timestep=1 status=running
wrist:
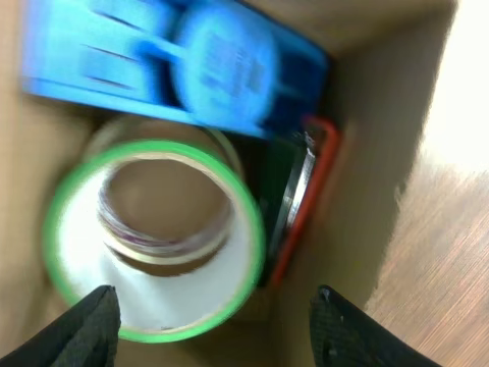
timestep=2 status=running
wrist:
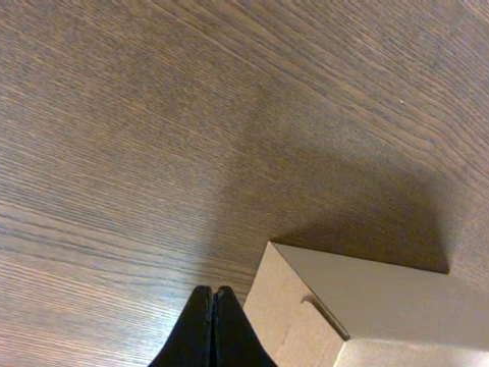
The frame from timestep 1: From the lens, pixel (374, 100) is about 14.4 centimetres away.
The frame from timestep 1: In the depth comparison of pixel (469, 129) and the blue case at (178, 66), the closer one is the blue case at (178, 66).
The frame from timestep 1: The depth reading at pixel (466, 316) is 25.5 centimetres.
